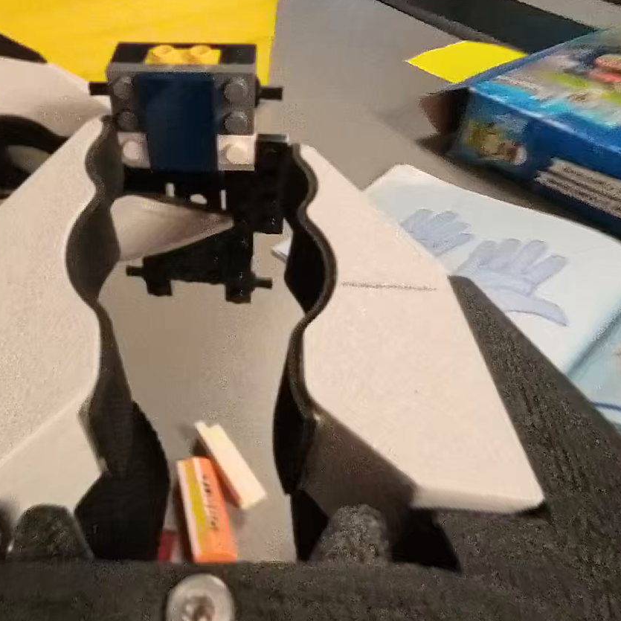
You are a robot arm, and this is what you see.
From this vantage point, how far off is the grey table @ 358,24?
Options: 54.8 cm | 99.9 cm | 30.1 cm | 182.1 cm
54.8 cm
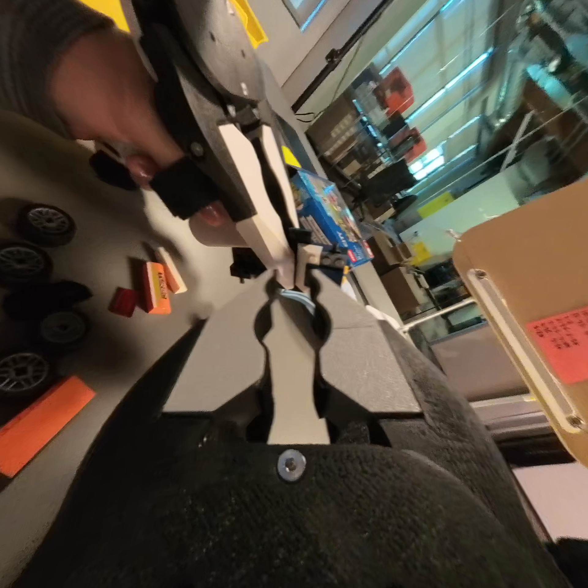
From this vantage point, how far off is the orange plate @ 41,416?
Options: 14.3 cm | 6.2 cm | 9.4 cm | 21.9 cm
9.4 cm
